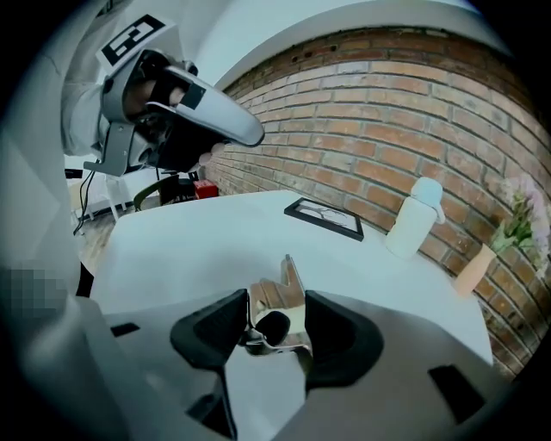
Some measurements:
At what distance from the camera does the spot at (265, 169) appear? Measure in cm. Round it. In camera coordinates, the spot at (265, 169) has a depth of 66 centimetres.
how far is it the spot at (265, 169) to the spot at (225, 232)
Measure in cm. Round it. A straight line from the spot at (265, 169) to the spot at (225, 232) would be 53 centimetres long.
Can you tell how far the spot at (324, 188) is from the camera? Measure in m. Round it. The distance from the camera to the spot at (324, 188) is 0.44 metres.
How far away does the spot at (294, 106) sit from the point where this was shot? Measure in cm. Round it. The spot at (294, 106) lies at roughly 43 centimetres from the camera.
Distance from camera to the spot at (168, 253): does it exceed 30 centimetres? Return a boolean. False
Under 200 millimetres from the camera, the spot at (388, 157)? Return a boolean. False
